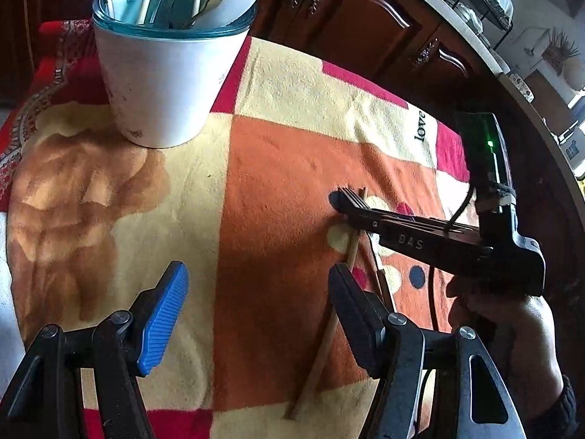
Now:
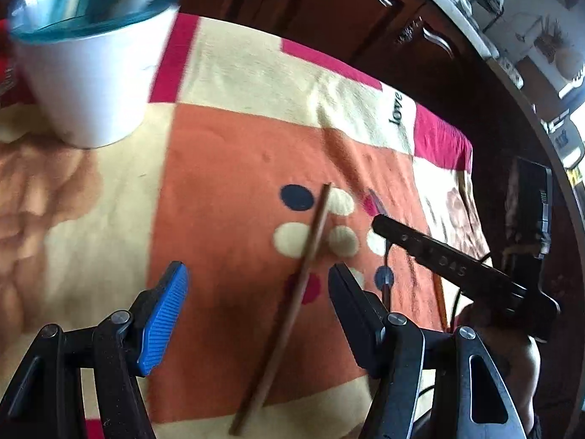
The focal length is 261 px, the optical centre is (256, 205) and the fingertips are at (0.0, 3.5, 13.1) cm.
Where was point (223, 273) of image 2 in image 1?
[282, 266]
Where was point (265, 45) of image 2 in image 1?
[308, 66]
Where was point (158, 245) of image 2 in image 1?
[224, 240]
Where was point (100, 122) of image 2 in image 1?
[170, 124]
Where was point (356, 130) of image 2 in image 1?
[387, 145]
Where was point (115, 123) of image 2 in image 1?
[183, 127]
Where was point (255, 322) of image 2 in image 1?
[308, 313]
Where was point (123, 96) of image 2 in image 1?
[199, 101]
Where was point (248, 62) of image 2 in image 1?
[294, 81]
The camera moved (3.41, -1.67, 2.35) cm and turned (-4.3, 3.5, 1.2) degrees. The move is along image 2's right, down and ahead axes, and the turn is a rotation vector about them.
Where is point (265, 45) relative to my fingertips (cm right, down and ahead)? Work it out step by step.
In image 1: (308, 66)
Lens distortion: too large to triangulate
Depth ≈ 25.2 cm
Right of the camera ≈ 0.9 cm
Down from the camera ≈ -17.9 cm
From the fingertips = (right, down, depth) - fingertips = (0.9, -17.9, 25.2) - (0.0, 3.5, 13.1) = (0.9, -21.4, 12.1) cm
If I closed now, would that point be between the fingertips? no
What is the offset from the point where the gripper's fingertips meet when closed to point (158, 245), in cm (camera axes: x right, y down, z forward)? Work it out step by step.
In image 1: (224, 240)
Lens distortion: too large to triangulate
Depth ≈ 17.5 cm
Right of the camera ≈ -7.0 cm
Down from the camera ≈ 2.9 cm
From the fingertips = (right, down, depth) - fingertips = (-7.0, 2.9, 17.5) - (0.0, 3.5, 13.1) = (-7.0, -0.6, 4.4) cm
If I closed now, would that point be between the fingertips? no
